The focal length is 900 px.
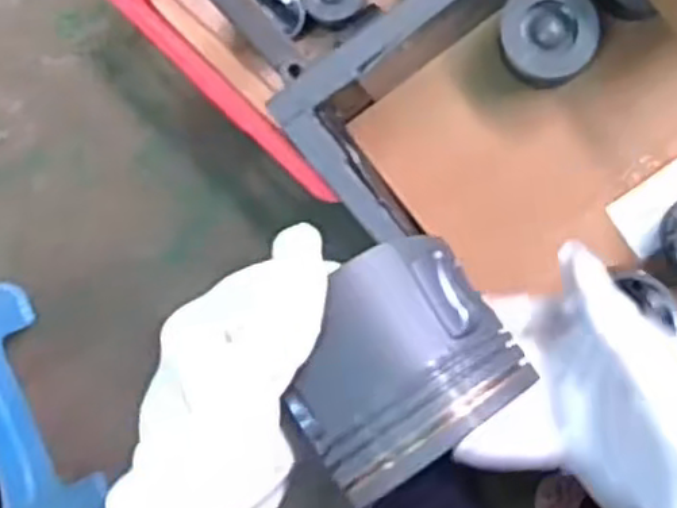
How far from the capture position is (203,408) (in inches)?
14.20

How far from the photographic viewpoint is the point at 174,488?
36.5cm

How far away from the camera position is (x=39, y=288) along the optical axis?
1.44 m

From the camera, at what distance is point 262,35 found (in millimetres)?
712

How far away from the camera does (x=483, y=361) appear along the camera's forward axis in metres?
0.34

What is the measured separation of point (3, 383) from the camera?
1.29 meters

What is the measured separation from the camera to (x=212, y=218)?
1423 mm
